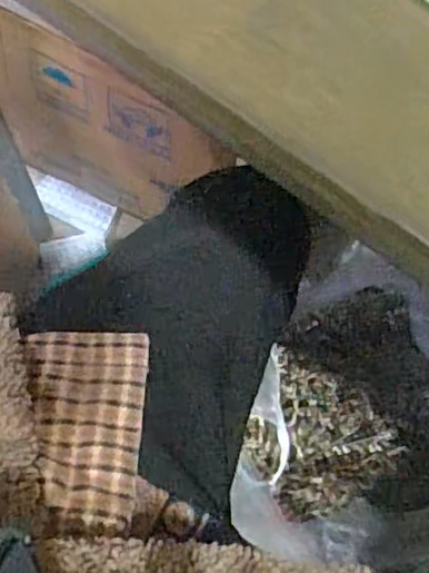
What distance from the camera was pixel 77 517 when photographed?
11.60 inches

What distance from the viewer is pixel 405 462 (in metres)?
0.735

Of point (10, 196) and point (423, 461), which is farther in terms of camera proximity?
point (10, 196)

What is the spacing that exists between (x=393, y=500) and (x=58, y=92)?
635mm

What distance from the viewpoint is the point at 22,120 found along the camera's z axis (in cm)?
96.7

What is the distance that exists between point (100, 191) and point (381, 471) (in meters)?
0.565

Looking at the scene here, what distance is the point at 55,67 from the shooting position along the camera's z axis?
81.5 centimetres

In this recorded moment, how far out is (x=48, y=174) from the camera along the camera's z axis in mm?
1036

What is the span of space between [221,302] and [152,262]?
5.3cm

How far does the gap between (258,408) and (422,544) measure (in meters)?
0.231

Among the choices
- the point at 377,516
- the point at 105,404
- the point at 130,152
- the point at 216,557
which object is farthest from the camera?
the point at 130,152

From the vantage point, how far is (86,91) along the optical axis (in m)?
0.814

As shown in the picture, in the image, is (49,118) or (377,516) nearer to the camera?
(377,516)

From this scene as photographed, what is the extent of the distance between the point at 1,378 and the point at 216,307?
157 millimetres

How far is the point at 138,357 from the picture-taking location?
1.190 ft

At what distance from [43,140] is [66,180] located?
0.077 metres

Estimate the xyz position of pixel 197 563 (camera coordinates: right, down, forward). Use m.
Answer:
(-0.007, 0.119, 0.290)

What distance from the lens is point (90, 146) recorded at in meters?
0.920

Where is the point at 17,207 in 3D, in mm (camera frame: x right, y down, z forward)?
(-268, -107, 915)

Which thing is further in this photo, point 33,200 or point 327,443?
point 33,200

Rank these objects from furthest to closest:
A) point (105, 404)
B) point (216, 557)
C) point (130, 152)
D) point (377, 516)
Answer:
point (130, 152)
point (377, 516)
point (105, 404)
point (216, 557)

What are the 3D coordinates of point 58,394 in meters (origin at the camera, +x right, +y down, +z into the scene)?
(-0.079, 0.055, 0.342)

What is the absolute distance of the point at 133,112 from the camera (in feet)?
2.642
